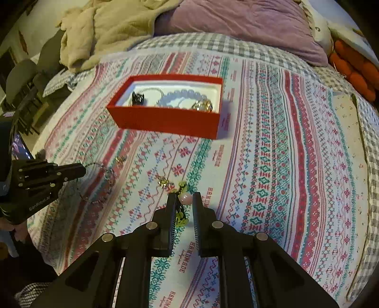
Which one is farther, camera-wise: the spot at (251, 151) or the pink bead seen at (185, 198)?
the spot at (251, 151)
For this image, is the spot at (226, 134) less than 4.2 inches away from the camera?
no
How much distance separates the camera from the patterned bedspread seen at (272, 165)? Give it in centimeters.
20.3 centimeters
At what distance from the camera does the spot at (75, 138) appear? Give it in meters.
0.282 meters
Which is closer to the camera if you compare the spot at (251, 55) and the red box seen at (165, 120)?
the red box seen at (165, 120)
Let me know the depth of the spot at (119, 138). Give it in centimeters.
26.6 centimeters
